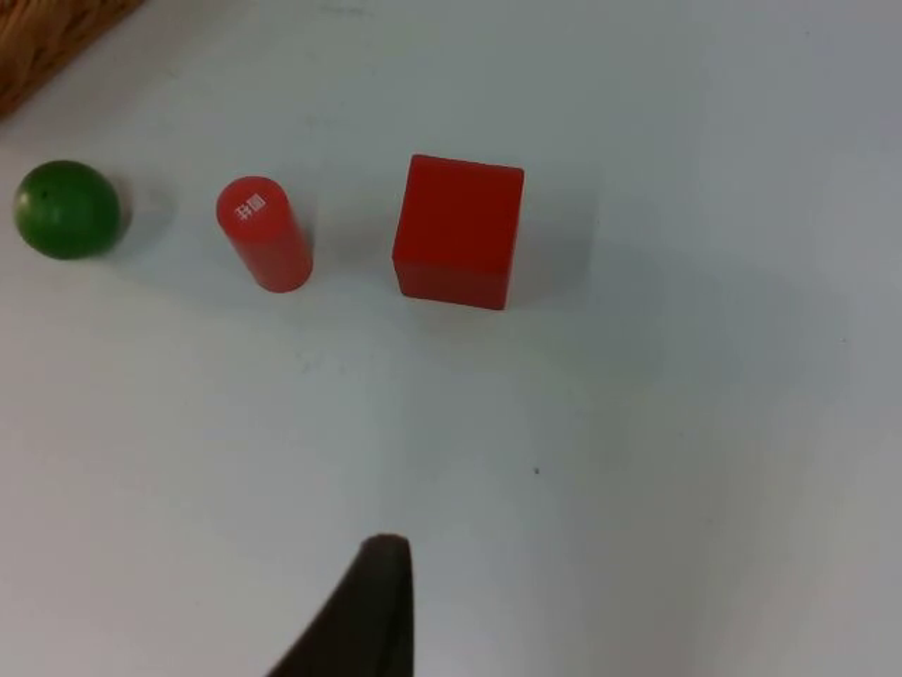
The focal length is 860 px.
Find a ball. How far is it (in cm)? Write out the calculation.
Position in the image: (65, 210)
Endpoints: (69, 161), (69, 260)
Span in pixels = 260 − 161 = 99 px
Physical span ≈ 4.3 cm
Distance = focal length × physical span ÷ span in pixels = 860 × 4.3 ÷ 99 = 37.4 cm
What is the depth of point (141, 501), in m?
0.37
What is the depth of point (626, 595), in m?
0.35
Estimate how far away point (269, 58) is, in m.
0.43
